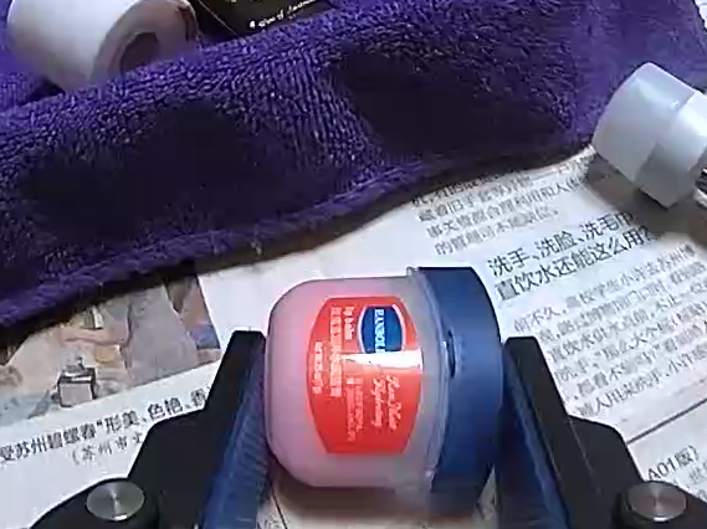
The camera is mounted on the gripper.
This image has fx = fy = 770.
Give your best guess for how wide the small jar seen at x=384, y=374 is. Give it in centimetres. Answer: Maybe 3.4 centimetres.
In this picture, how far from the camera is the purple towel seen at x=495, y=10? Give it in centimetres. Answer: I'd estimate 13.5 centimetres.
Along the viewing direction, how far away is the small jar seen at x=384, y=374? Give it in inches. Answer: Approximately 4.2 inches.
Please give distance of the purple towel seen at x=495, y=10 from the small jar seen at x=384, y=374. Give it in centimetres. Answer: Somewhere around 6.7 centimetres.
